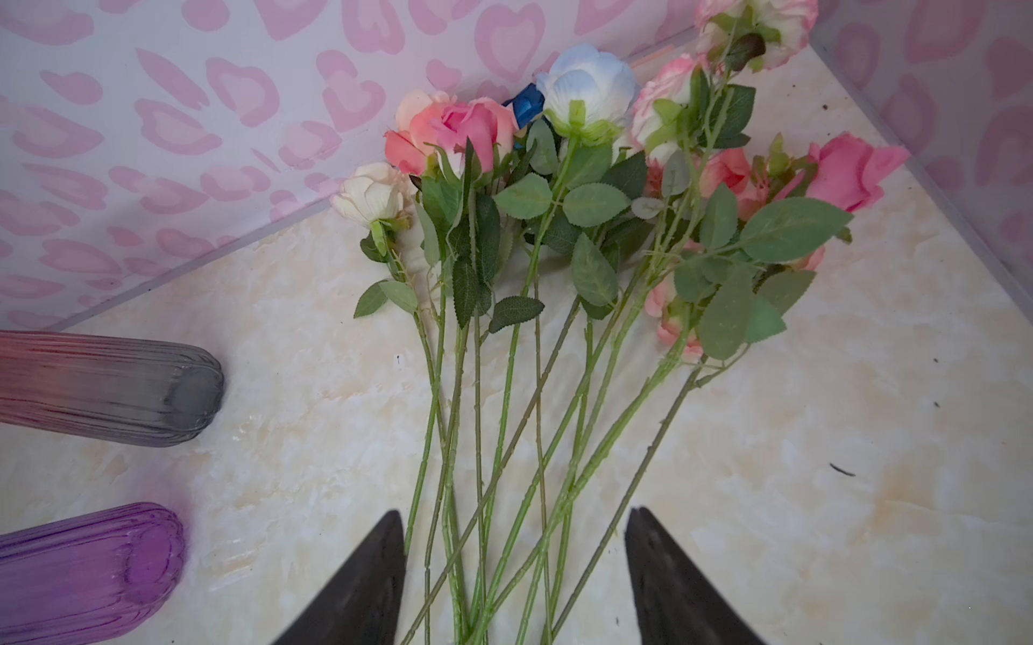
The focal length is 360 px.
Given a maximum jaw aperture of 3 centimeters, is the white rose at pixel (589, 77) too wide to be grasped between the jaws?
Yes

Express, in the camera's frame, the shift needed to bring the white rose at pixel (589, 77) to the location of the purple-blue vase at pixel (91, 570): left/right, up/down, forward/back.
44.1 centimeters to the left; 38.6 centimeters down; 4.8 centimeters forward

